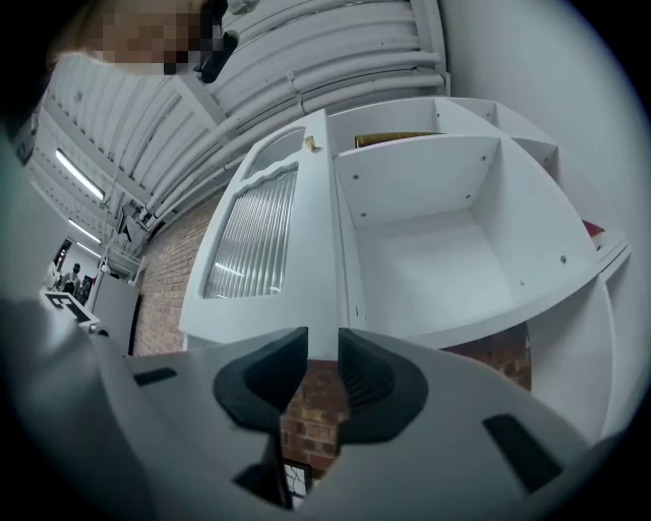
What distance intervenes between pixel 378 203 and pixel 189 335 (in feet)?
1.56

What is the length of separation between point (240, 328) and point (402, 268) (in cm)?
37.8

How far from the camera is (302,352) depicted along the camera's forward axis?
95mm

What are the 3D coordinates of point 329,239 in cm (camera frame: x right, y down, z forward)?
(0.4, -1.7, 15.9)

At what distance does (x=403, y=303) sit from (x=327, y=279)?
29.5 cm

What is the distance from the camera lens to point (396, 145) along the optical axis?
0.24 meters

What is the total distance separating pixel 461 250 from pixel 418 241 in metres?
0.12

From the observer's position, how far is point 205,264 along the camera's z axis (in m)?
0.24

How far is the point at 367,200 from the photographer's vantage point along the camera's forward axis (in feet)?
1.21

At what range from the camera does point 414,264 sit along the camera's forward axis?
370 millimetres

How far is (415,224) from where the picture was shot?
41.1 cm

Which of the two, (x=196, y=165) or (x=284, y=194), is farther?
(x=196, y=165)

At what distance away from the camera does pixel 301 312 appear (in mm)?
133

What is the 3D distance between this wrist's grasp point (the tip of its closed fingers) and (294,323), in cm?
3.5

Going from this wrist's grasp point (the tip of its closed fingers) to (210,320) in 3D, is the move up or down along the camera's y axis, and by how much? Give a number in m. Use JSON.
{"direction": "down", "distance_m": 0.035}

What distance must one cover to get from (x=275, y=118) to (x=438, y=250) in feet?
4.02

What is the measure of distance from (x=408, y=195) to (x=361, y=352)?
38.8 centimetres

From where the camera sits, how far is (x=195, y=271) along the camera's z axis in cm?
24.6

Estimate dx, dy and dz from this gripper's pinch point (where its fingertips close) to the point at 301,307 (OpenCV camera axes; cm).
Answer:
(-1.4, -0.5, 2.8)

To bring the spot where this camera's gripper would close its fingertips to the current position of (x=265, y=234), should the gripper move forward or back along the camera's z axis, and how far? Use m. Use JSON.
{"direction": "forward", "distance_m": 0.124}

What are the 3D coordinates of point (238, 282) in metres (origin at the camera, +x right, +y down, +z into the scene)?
(-0.128, 0.040, 0.208)

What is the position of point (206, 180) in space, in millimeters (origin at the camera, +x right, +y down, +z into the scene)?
(-1139, -723, 1181)

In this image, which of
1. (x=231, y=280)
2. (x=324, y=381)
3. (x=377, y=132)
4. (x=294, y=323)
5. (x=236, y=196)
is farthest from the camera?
(x=377, y=132)

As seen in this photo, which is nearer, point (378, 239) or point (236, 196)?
point (236, 196)

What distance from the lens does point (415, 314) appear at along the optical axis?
32.2 centimetres

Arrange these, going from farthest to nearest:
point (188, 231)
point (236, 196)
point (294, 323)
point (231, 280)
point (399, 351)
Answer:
point (188, 231)
point (236, 196)
point (231, 280)
point (294, 323)
point (399, 351)

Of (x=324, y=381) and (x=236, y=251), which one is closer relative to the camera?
(x=236, y=251)
